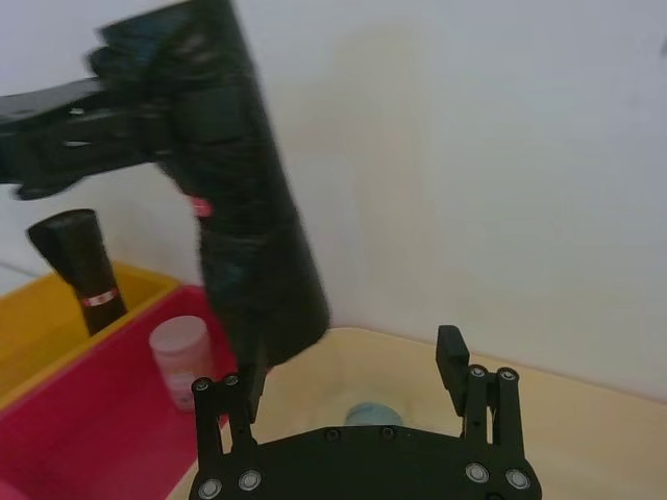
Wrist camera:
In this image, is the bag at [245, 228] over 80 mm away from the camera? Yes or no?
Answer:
Yes
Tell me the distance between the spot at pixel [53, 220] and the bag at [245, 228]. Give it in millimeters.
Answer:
339 mm
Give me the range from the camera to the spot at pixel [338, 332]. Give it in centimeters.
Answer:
37.5 cm
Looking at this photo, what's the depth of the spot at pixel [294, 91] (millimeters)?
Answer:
313 mm
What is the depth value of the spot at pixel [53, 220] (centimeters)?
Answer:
40.6 cm
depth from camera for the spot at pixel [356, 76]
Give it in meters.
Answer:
0.288 m
